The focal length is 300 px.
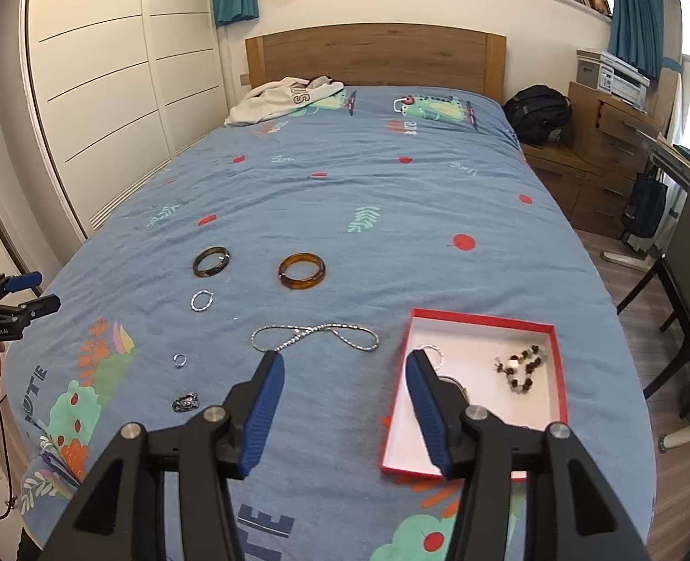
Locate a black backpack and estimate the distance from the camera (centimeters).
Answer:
[536, 113], 110.8 centimeters

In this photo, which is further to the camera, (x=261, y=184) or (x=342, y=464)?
(x=261, y=184)

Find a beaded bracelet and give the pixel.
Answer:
[522,368]

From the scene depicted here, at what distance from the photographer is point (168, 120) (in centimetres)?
126.4

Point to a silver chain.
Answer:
(312, 329)

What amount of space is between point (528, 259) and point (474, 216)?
6.42 inches

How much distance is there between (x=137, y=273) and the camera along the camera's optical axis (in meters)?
0.506

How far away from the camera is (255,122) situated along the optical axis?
4.054 ft

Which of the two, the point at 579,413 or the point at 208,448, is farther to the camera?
the point at 579,413

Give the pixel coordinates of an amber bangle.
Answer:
(301, 270)

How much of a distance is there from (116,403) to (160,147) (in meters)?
1.476

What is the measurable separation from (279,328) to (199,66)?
190.1 centimetres

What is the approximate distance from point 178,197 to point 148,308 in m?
0.430

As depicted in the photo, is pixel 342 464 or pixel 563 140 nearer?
pixel 342 464

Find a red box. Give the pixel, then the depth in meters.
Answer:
(556,379), 0.281 meters

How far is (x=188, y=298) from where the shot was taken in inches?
17.85

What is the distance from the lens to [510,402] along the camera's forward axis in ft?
0.973

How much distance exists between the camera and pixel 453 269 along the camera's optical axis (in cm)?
46.7

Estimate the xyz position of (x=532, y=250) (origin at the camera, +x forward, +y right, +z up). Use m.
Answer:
(0.496, 0.369, 0.058)

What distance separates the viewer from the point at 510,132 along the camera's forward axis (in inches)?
43.30

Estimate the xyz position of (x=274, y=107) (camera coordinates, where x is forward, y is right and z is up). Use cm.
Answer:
(125.6, -34.9, 85.4)

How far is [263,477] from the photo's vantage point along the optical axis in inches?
10.25

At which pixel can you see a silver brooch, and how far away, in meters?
(185,402), 0.323 meters
